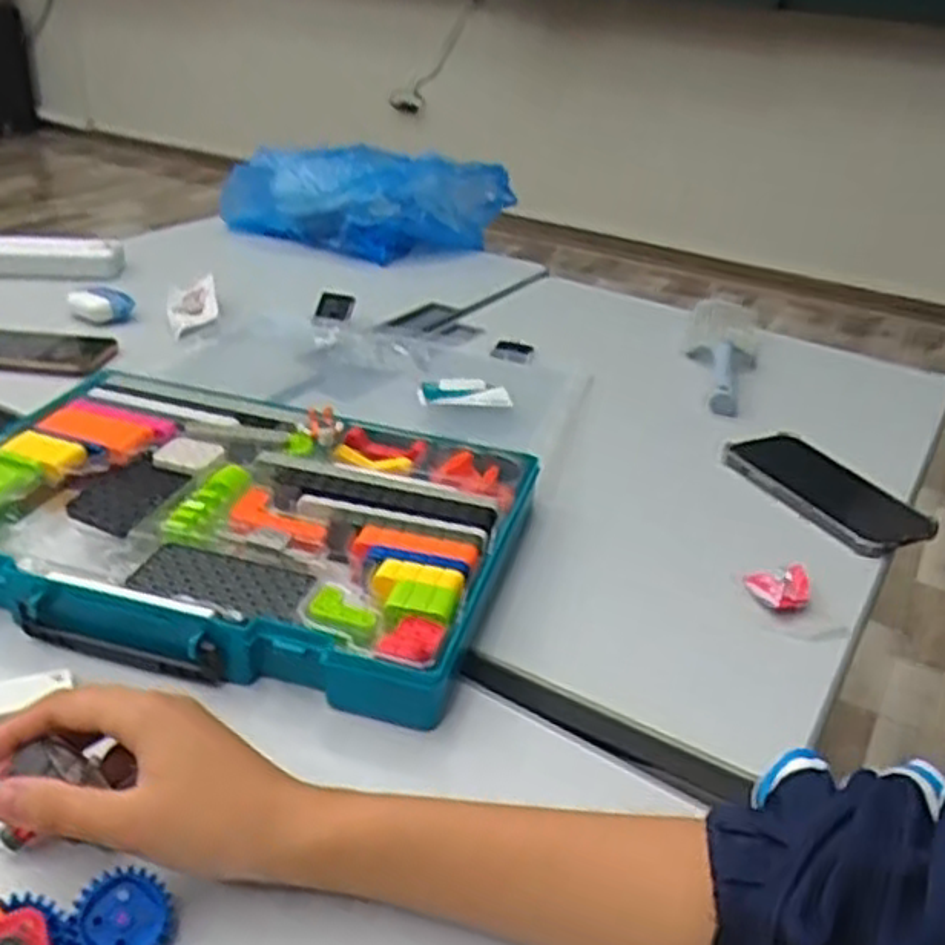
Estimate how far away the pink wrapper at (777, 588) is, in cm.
63.5
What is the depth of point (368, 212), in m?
1.211
